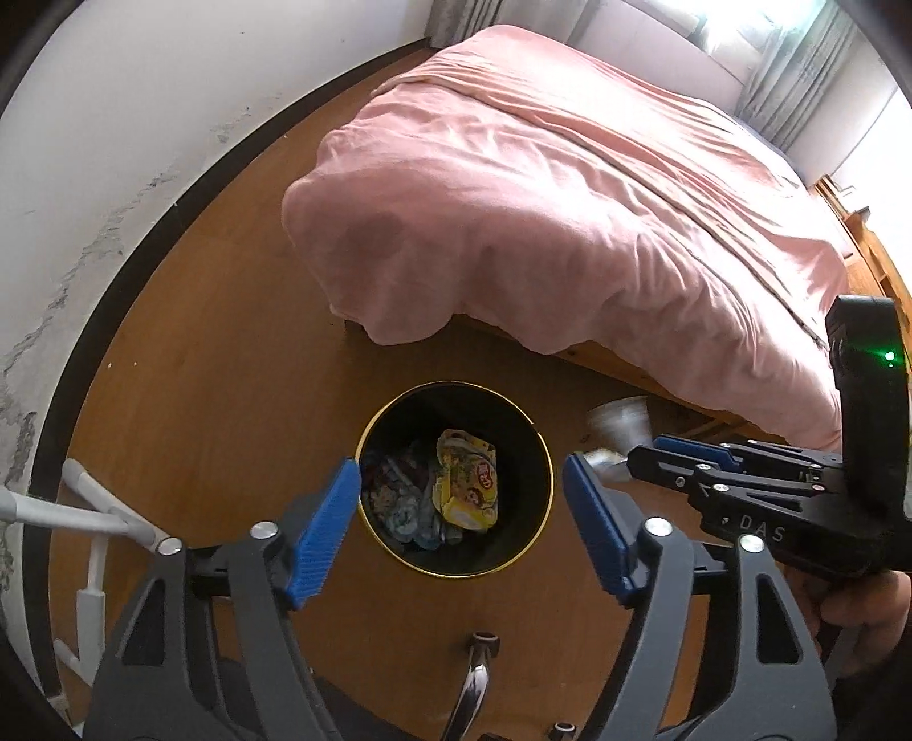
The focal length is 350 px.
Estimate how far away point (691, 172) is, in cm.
74.0
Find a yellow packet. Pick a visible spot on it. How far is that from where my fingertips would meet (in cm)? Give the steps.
Where the fingertips would meet: pixel (456, 461), depth ≈ 13.1 cm
Yellow packet: pixel (463, 495), depth ≈ 51.4 cm
Ahead = object depth - fingertip depth = 51.4 - 13.1 = 38.3 cm
Right of the fingertips ≈ 1.0 cm
Down from the fingertips ≈ 15.6 cm
Total distance = √(ahead² + right² + down²) = √(38.3² + 1.0² + 15.6²) = 41.4 cm
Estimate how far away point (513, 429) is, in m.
0.477
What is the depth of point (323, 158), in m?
0.331
